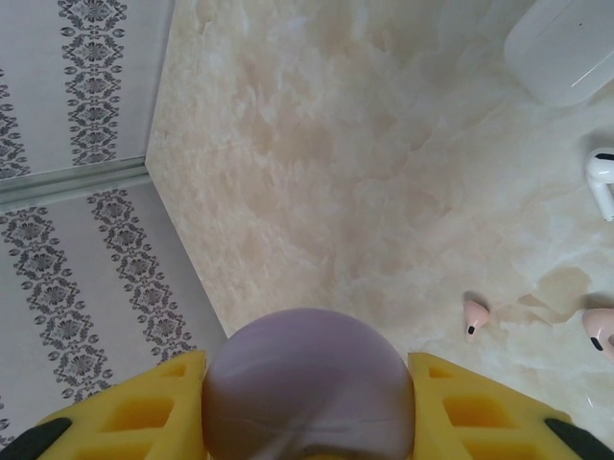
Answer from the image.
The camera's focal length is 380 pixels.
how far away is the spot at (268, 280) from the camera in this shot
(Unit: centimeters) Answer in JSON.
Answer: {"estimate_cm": 45}
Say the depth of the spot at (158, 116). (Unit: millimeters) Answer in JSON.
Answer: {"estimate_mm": 560}
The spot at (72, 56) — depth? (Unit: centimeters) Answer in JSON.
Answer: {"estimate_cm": 46}
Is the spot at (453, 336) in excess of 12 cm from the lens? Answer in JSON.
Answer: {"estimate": true}
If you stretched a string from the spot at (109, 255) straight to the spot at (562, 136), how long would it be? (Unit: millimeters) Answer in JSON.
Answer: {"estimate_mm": 679}
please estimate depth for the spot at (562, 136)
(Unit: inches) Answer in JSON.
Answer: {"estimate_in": 7}
